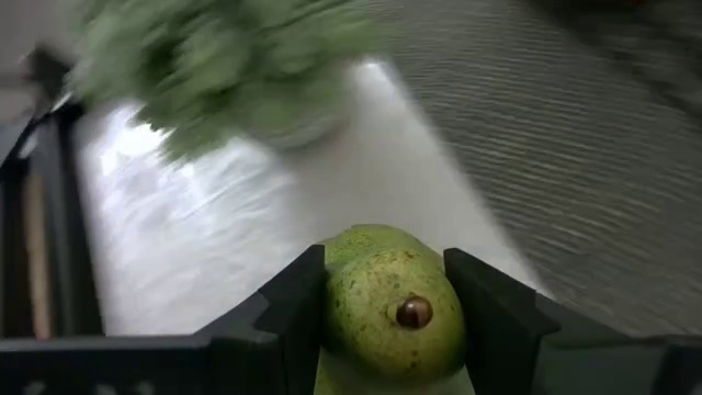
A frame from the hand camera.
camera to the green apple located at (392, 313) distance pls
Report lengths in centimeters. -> 9 centimeters.
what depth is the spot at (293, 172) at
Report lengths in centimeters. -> 26 centimeters.
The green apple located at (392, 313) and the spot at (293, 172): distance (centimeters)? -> 19 centimeters.
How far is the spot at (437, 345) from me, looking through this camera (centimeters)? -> 8 centimeters.
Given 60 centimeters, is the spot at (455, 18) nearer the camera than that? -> Yes.
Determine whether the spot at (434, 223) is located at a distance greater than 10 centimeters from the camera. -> Yes.
